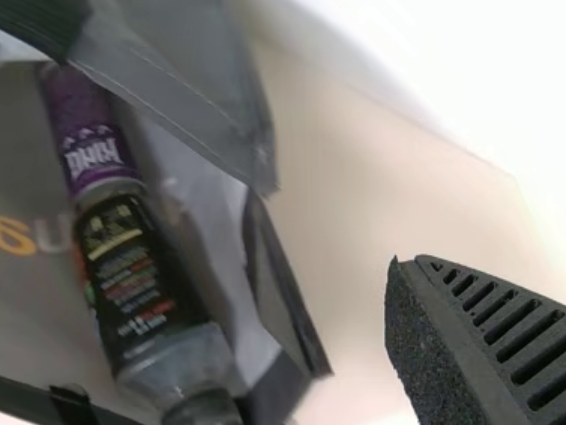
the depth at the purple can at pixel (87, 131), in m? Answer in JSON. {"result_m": 0.414}
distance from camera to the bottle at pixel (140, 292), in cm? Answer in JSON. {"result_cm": 32.8}
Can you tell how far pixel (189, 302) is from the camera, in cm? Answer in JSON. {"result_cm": 33.0}
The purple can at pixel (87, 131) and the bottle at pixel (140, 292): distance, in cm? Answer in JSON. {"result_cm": 14.6}
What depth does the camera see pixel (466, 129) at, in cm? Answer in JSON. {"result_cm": 45.7}
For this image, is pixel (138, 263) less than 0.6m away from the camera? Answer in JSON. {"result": true}
